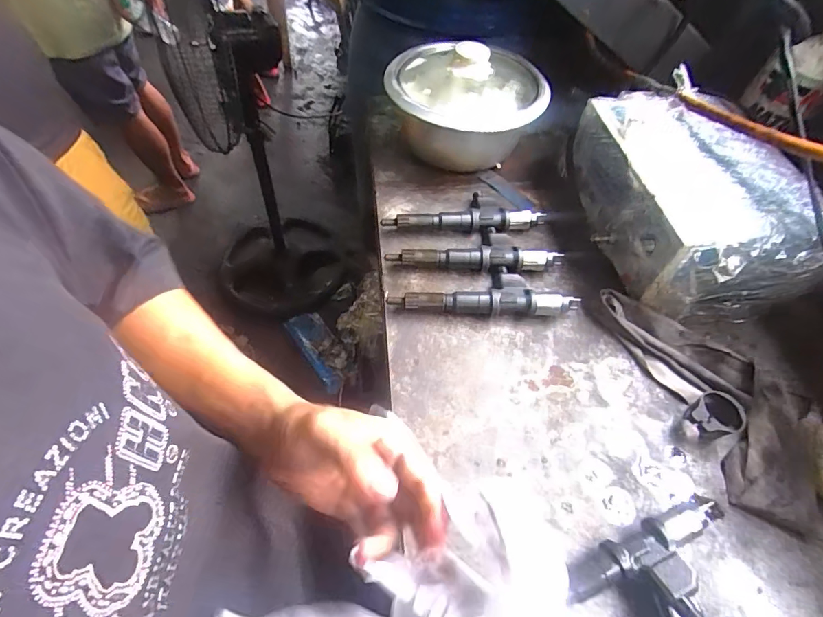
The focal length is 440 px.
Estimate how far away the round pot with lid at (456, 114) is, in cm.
62.5
